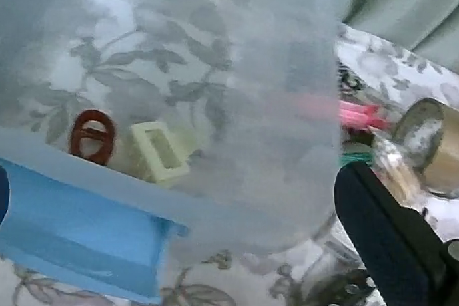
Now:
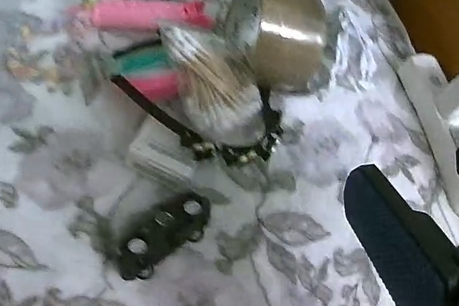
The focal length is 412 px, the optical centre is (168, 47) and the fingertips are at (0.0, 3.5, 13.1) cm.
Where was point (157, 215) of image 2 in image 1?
[345, 285]
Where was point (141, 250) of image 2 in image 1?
out of view
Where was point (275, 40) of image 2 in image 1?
[445, 157]
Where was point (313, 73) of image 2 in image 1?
out of view
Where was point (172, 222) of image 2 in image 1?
[356, 292]
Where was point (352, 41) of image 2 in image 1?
out of view
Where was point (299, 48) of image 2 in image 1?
[458, 165]
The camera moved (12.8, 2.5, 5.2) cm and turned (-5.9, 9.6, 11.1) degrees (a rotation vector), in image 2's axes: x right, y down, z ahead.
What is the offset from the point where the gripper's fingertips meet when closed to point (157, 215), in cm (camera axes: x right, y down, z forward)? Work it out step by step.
Match in image 1: (345, 285)
Lens distortion: too large to triangulate
Depth by eye ≈ 24.4 cm
Right of the camera ≈ -0.7 cm
Down from the camera ≈ 10.6 cm
From the fingertips = (right, down, depth) − fingertips = (-0.7, 10.6, 24.4) − (0.0, 3.5, 13.1) = (-0.7, 7.1, 11.3) cm
Between the fingers? no
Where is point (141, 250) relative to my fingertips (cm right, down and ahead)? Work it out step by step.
Match in image 1: out of view, so can't triangulate
Depth by eye ≈ 24.0 cm
Right of the camera ≈ -1.7 cm
Down from the camera ≈ 13.0 cm
From the fingertips = (right, down, depth) − fingertips = (-1.7, 13.0, 24.0) − (0.0, 3.5, 13.1) = (-1.7, 9.5, 10.9) cm
Between the fingers? no
